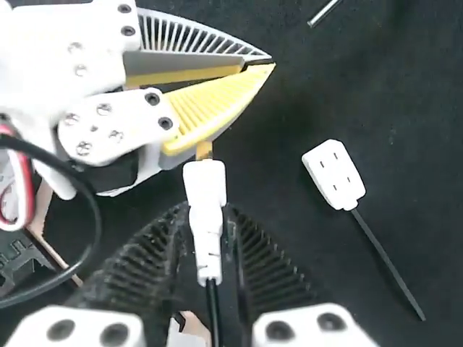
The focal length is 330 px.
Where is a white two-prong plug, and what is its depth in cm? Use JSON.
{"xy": [205, 207], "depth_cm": 12.8}
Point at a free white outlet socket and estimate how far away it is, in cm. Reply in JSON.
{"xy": [333, 174], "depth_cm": 24.9}
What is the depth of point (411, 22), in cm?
24.9
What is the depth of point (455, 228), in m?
0.273
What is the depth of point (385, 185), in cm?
26.7
